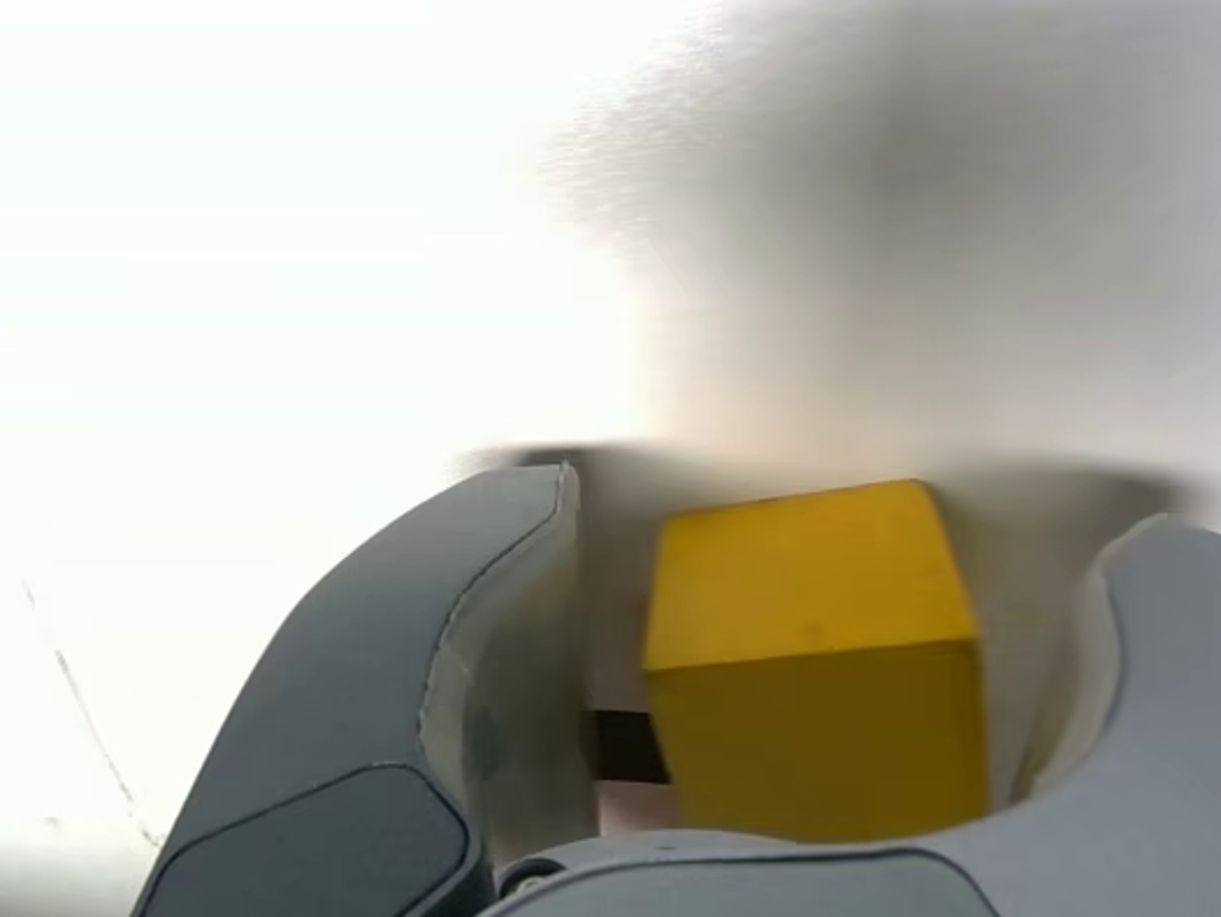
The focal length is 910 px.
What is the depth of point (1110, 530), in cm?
13.6
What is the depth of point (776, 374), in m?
0.132
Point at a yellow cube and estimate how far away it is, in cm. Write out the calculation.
Pixel: (815, 662)
Edge pixels: (649, 692), (978, 648)
Apparent size = √((978 - 649)² + (692 - 648)²) = 332 px
Physical size ≈ 3.9 cm
Distance = focal length × physical size / apparent size = 910 × 3.9 / 332 = 10.7 cm
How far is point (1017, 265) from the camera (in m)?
0.119
